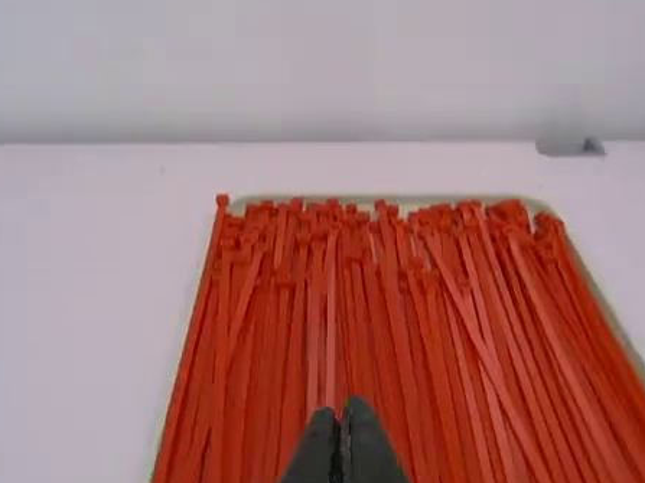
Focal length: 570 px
the spot at pixel <632, 241> z-depth: 423 mm.
which nearer the spot at pixel <10, 271> vs the spot at pixel <271, 460>: The spot at pixel <271, 460>.
the spot at pixel <331, 237> observed depth: 410 mm.
estimated depth of the spot at pixel <599, 129>: 574 mm.
depth of the spot at pixel <202, 39>: 513 mm.
camera-to-spot at pixel <632, 81> distance: 544 mm.
